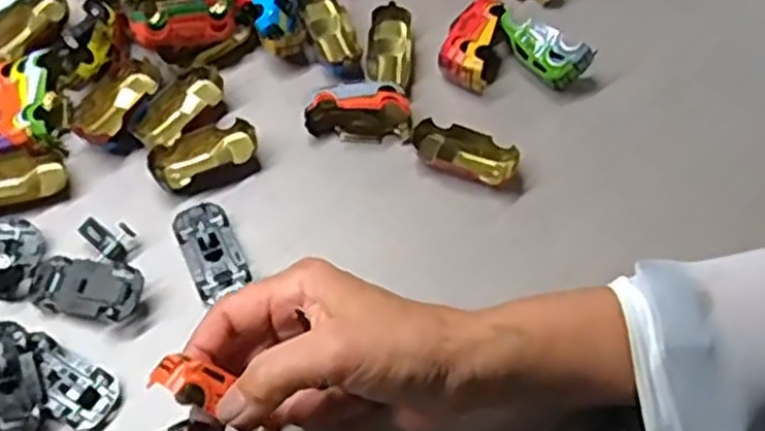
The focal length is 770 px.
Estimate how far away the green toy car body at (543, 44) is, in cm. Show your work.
Opposite edges: (500, 20), (589, 66)
Actual size ≈ 6.6 cm
Size in the image = √((589 - 500)² + (66 - 20)²) = 100 px
Distance from the camera = focal length · actual size / size in the image = 770 · 6.6 / 100 = 50.8 cm
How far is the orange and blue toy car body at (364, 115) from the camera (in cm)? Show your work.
Opposite edges: (304, 111), (411, 111)
Actual size ≈ 6.6 cm
Size in the image = 411 - 304 = 107 px
Distance from the camera = focal length · actual size / size in the image = 770 · 6.6 / 107 = 47.5 cm
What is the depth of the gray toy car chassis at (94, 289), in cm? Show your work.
Opposite edges: (34, 277), (141, 295)
Actual size ≈ 5.9 cm
Size in the image = √((141 - 34)² + (295 - 277)²) = 109 px
Distance from the camera = focal length · actual size / size in the image = 770 · 5.9 / 109 = 41.7 cm
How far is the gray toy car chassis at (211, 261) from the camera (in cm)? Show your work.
Opposite edges: (192, 205), (231, 292)
Actual size ≈ 5.4 cm
Size in the image = √((231 - 192)² + (292 - 205)²) = 95 px
Distance from the camera = focal length · actual size / size in the image = 770 · 5.4 / 95 = 43.8 cm
